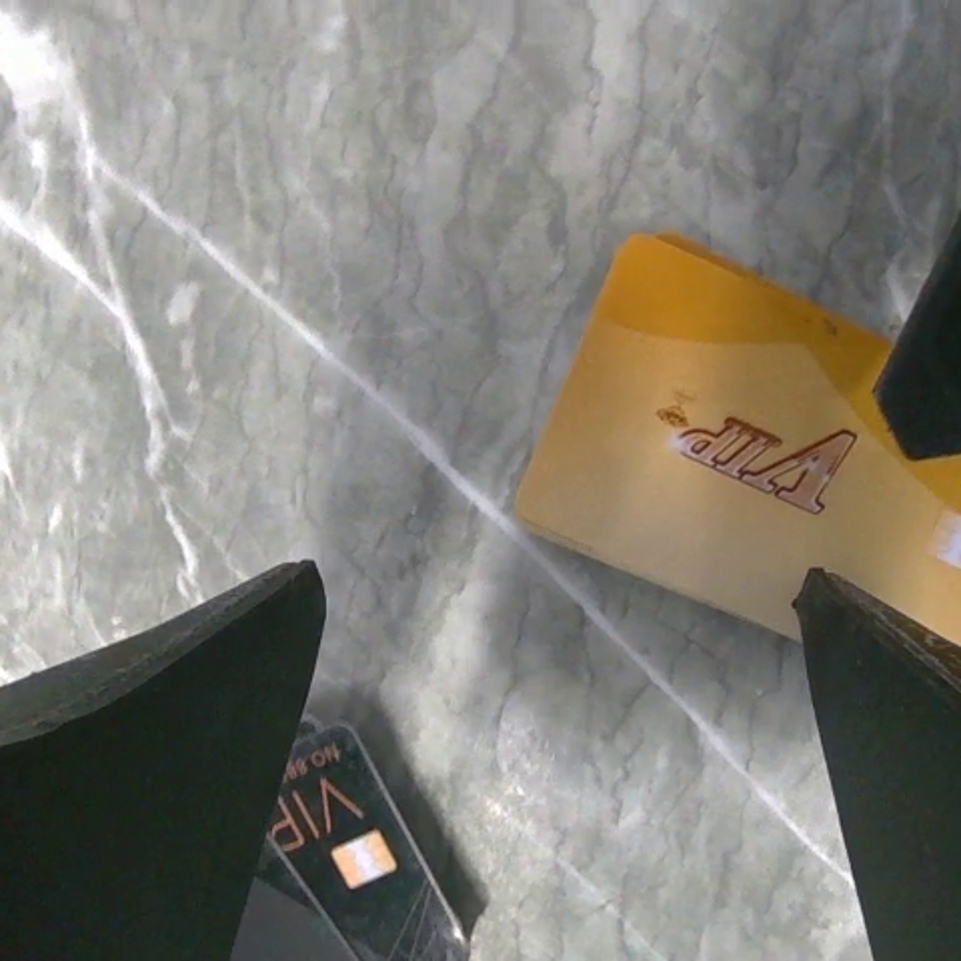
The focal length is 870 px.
I'm aiming for the black card marked VIP at 339,831: left or right from here?
Answer:
left
